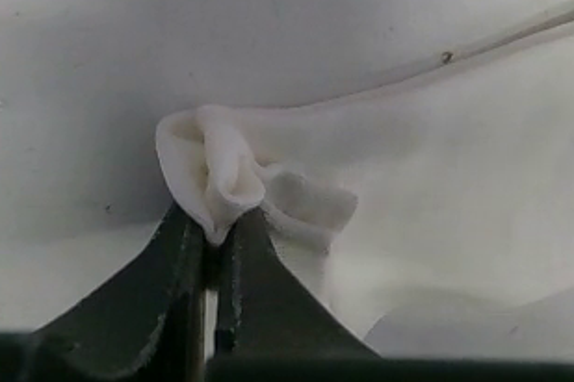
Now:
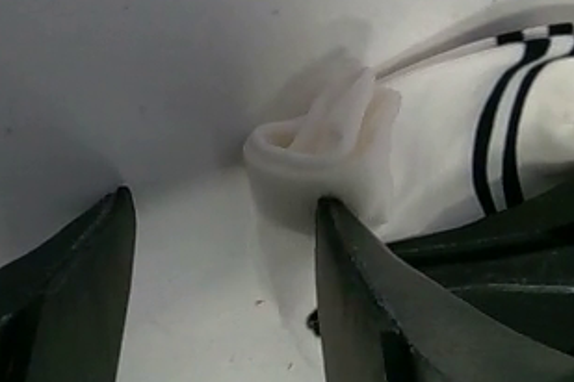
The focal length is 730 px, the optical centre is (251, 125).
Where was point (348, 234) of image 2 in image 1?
on the gripper
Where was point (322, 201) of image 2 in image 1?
on the gripper
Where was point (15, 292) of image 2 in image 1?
on the gripper
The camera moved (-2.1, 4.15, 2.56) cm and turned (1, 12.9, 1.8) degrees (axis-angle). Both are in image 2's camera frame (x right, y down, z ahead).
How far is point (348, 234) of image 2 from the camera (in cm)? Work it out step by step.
Same point in image 1: it moves with the camera, so can't triangulate
Depth by eye ≈ 11.8 cm
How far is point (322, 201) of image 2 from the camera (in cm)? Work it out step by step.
Same point in image 1: it moves with the camera, so can't triangulate
Depth by eye ≈ 14.4 cm
